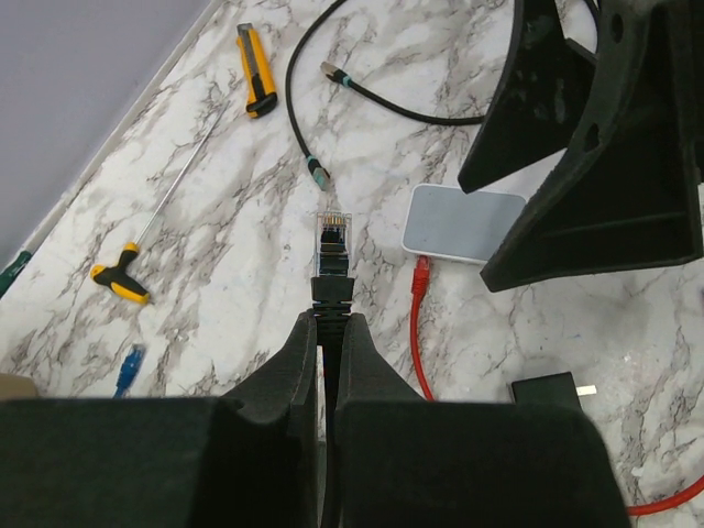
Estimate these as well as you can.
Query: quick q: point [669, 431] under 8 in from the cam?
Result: Nope
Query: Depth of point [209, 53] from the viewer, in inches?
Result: 21.8
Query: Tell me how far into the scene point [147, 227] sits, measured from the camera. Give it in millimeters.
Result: 481
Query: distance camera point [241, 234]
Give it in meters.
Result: 0.452
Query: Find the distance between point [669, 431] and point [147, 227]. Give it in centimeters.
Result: 52.1
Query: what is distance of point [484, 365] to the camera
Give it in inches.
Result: 14.1
